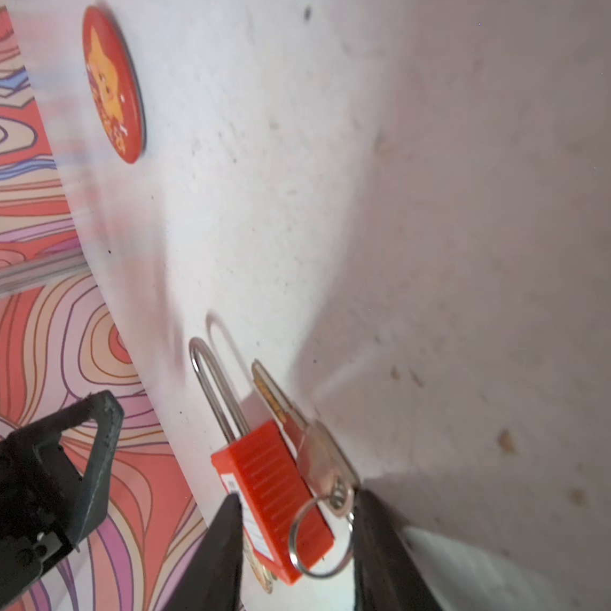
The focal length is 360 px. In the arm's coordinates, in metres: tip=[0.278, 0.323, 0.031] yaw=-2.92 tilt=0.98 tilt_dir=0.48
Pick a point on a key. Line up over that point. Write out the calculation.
Key: pixel (303, 429)
Going straight down, the gripper lands at: (330, 479)
Gap right in the picture ≈ -0.014 m
Gap up in the picture ≈ 0.004 m
Picture right, in the arm's axes = (cos(yaw), sin(yaw)) = (cos(-2.92), sin(-2.92)) = (-0.976, -0.220)
Picture up, in the arm's axes = (-sin(yaw), cos(yaw)) = (0.220, -0.976)
Move = gap right · picture right + gap up · picture up = -0.014 · (-0.976, -0.220) + 0.004 · (0.220, -0.976) = (0.015, -0.001) m
New position = tip + move = (0.278, 0.323) + (0.015, -0.001) = (0.293, 0.322) m
Distance to move = √(0.015² + (-0.001)²) = 0.015 m
Lined up before moving (within 0.02 m)? 0.015 < 0.02, so yes
